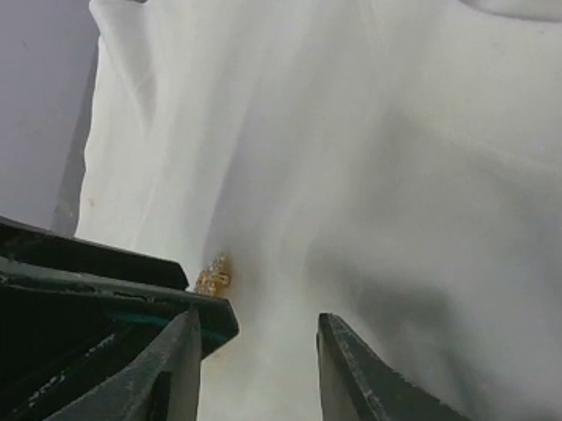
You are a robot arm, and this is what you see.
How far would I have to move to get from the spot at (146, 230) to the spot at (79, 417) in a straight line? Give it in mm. 219 millimetres.
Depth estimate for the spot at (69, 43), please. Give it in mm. 538 millimetres.
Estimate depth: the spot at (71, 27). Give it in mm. 534 millimetres.
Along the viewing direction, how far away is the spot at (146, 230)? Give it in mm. 299 millimetres.
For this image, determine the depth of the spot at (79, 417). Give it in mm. 84 millimetres.
